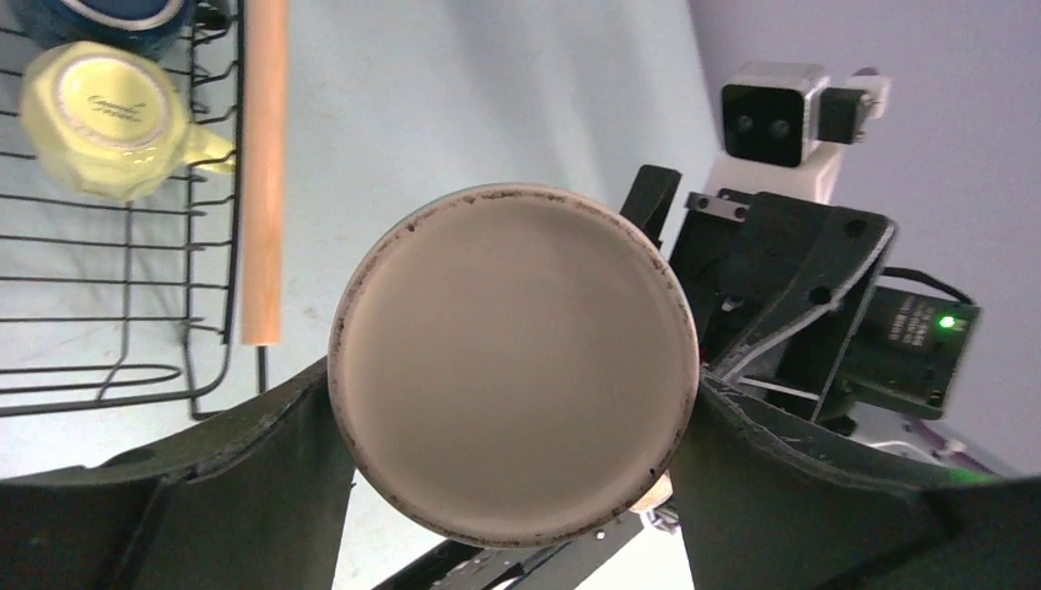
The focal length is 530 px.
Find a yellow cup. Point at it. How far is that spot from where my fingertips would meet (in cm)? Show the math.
Where the fingertips would meet: at (517, 360), depth ≈ 14.9 cm
Yellow cup: at (104, 117), depth ≈ 27.5 cm
Forward = object depth − fingertip depth = 27.5 − 14.9 = 12.6 cm
Right of the fingertips ≈ -21.9 cm
Down from the fingertips ≈ -11.2 cm
Total distance = √(forward² + right² + down²) = √(12.6² + (-21.9)² + (-11.2)²) = 27.6 cm
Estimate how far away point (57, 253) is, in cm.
36.5
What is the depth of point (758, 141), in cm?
25.1
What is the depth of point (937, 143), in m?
0.595
